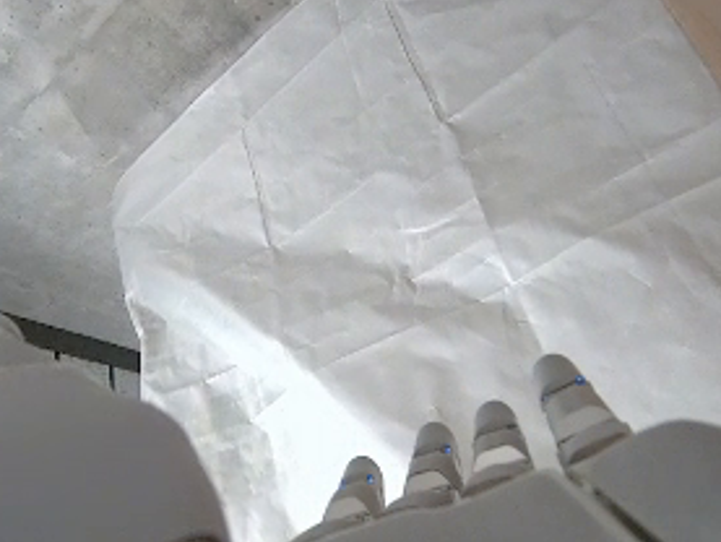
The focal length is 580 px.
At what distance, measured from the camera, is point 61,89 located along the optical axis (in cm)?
109.6

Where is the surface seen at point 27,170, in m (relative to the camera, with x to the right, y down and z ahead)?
(-0.723, -0.199, 1.207)

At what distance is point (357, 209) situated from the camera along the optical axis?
862mm

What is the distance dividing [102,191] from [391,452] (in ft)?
3.259

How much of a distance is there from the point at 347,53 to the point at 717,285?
614mm

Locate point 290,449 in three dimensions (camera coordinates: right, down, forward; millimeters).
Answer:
(-99, 228, 775)

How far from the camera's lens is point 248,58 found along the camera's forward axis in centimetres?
110.4

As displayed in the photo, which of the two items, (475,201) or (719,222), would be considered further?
(475,201)

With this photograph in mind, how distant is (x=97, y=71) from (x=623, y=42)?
86.8cm

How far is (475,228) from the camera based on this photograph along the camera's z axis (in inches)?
29.52

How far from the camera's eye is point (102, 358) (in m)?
1.750

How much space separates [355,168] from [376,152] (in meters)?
0.036

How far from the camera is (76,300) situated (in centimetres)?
160.6

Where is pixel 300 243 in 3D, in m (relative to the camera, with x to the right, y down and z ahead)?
(-0.097, -0.035, 0.900)

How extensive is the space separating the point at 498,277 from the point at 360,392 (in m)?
0.203

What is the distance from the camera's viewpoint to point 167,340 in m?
0.973

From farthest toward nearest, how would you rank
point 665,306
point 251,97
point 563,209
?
point 251,97, point 563,209, point 665,306

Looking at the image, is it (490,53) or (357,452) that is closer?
(357,452)

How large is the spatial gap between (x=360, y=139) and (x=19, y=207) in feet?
2.840

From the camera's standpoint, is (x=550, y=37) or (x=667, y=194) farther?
(x=550, y=37)

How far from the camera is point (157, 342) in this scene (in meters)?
0.985

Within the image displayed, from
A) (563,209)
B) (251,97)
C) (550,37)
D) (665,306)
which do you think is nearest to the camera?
(665,306)

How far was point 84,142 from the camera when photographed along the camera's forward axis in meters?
1.207
